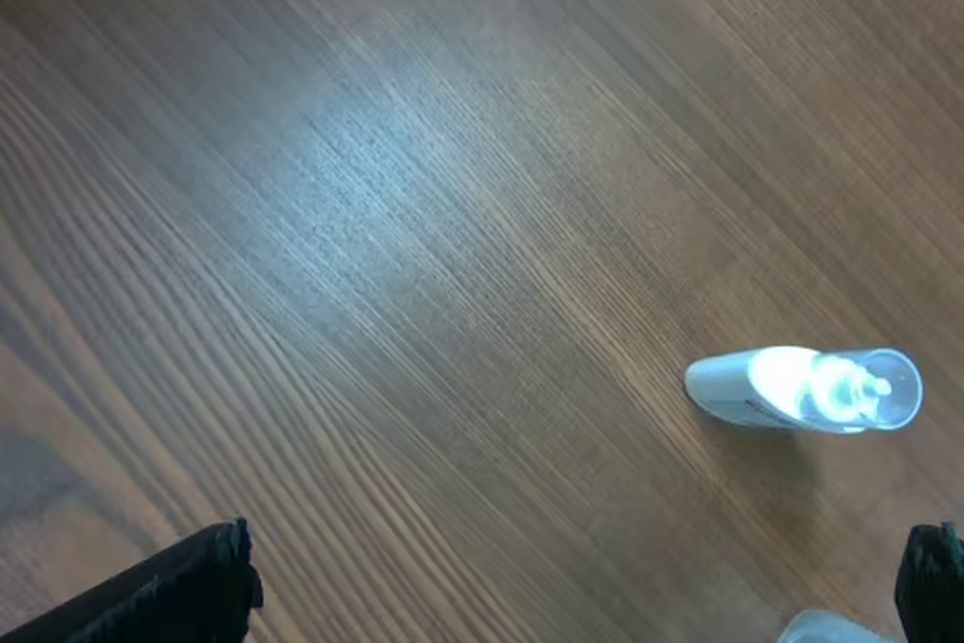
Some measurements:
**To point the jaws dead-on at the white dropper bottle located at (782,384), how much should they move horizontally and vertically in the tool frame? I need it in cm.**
right by 8.5 centimeters, then down by 7.6 centimeters

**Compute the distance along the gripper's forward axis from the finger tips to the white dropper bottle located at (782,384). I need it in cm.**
17.1 centimeters

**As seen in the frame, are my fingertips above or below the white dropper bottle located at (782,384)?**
below

